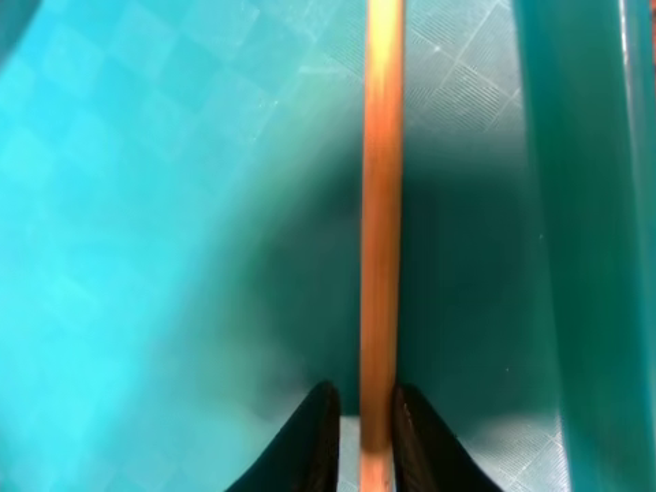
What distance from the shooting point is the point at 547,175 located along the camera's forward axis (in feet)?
0.261

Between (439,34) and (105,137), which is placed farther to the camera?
(105,137)

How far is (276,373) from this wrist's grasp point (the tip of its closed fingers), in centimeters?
2.1

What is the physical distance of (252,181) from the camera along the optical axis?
0.312 ft

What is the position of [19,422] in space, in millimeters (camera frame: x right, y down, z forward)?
(-81, 47, 123)

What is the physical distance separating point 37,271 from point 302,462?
8.7 centimetres

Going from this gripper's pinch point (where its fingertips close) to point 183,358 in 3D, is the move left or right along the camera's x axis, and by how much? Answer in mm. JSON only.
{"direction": "left", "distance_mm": 41}

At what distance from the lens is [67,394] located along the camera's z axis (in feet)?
0.385

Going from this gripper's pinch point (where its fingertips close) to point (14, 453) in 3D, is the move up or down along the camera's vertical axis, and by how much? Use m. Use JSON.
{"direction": "down", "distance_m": 0.021}

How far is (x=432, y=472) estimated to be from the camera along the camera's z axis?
0.058 meters

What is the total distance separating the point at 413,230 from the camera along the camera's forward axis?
89mm

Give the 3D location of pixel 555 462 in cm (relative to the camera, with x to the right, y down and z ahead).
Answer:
(4.8, 4.6, 9.0)

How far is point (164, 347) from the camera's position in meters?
0.108

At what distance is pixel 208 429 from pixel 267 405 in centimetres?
1.7

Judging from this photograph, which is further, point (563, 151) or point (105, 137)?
point (105, 137)

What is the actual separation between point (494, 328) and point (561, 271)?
0.058 ft

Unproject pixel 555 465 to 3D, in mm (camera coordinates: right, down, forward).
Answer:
(48, 47, 90)

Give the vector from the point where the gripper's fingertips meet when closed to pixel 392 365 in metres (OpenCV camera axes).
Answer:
(0.006, -0.009, -0.002)

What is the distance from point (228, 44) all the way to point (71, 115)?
1.58 inches

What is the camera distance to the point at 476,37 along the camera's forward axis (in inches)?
3.14

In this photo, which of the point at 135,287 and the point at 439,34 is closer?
the point at 439,34

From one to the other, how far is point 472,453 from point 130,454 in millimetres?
85

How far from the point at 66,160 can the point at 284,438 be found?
0.080 metres

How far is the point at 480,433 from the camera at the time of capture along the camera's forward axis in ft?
0.305

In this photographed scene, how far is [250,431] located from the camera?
106mm
